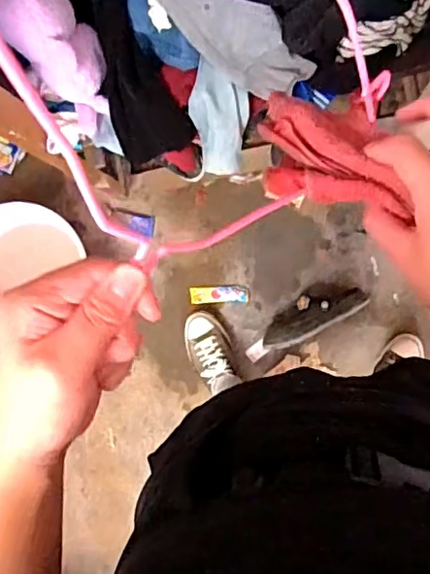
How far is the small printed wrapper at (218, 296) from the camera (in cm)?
145.4
